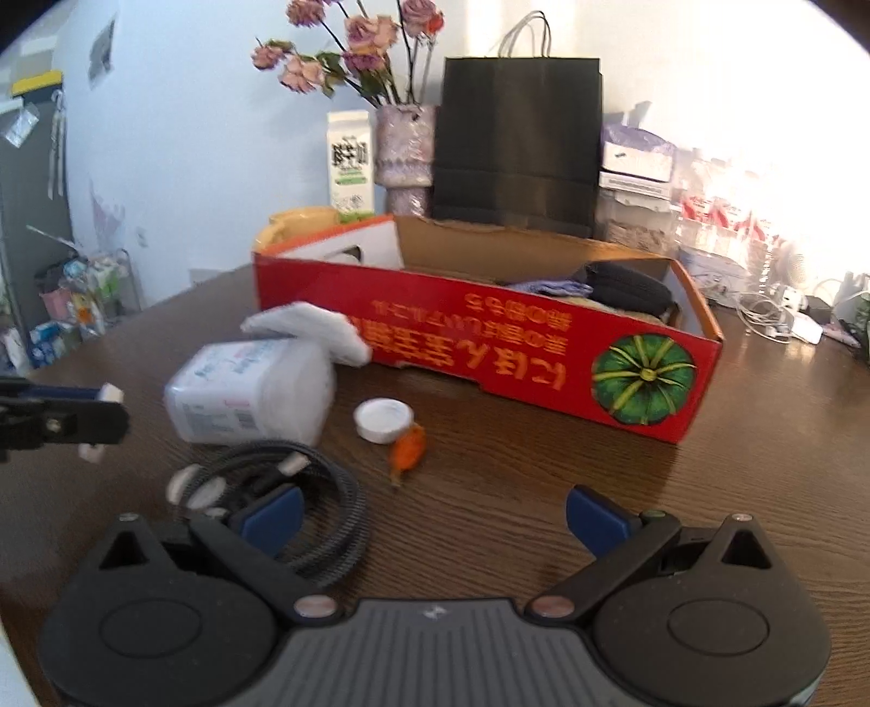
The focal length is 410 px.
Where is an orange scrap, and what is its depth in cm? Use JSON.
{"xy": [408, 449], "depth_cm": 19.9}
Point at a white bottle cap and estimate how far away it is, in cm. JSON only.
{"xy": [384, 420], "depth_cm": 21.8}
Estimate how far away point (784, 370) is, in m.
0.313
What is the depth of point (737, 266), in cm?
44.0
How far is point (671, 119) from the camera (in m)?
0.461
